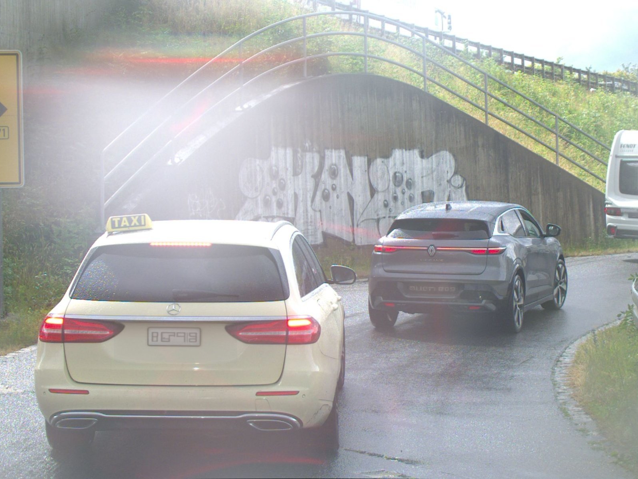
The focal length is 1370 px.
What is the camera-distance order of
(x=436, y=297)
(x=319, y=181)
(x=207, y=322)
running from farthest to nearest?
(x=319, y=181)
(x=436, y=297)
(x=207, y=322)

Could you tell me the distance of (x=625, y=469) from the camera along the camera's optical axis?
8193mm

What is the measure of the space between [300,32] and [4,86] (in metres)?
9.86

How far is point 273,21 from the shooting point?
1155 inches

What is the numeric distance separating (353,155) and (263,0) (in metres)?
6.24

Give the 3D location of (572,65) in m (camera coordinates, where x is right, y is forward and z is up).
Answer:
(11.66, 63.11, 7.96)

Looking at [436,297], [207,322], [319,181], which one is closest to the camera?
[207,322]

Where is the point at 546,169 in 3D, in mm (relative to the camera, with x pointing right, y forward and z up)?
(5027, 30209, 1530)

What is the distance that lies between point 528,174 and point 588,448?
21.3 metres

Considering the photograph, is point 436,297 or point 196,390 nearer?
point 196,390

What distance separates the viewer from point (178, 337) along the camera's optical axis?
25.1 ft

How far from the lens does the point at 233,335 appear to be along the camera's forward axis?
767 centimetres

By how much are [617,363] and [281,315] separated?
4.98 metres

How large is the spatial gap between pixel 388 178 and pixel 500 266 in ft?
38.8

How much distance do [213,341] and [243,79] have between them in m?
18.6

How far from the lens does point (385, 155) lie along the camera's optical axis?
1068 inches

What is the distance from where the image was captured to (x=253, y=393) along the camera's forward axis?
7627 millimetres

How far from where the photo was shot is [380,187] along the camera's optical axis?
2694cm

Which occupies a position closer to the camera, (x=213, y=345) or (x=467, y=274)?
(x=213, y=345)

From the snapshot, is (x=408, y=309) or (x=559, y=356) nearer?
(x=559, y=356)

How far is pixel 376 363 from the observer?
44.1 ft

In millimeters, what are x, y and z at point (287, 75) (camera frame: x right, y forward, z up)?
(-606, 25990, 3103)

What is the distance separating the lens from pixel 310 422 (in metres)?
7.67
